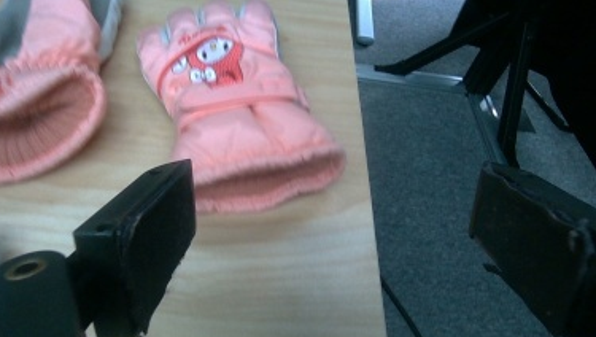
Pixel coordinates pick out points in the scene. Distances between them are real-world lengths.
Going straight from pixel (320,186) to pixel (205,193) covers 7 centimeters.
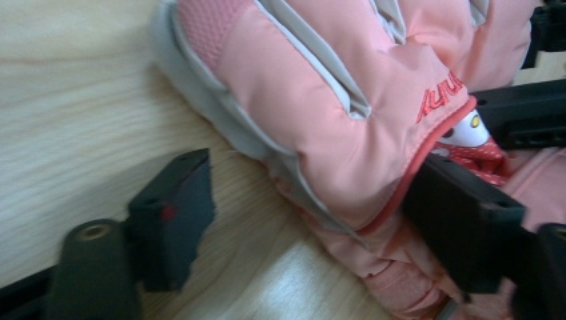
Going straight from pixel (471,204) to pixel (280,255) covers 7 centimeters.
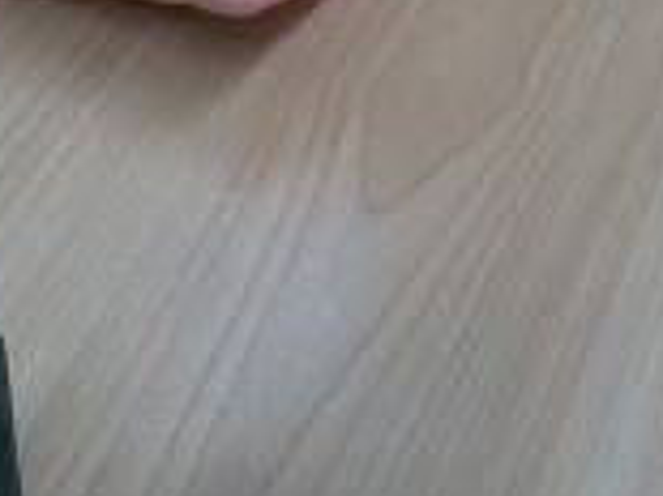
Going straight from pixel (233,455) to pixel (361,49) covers 8 centimeters.
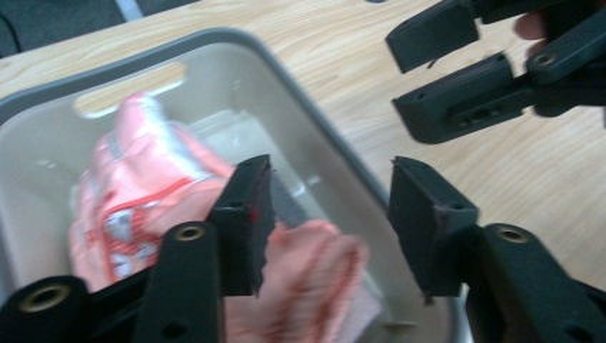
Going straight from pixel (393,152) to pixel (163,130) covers 21 centimeters.
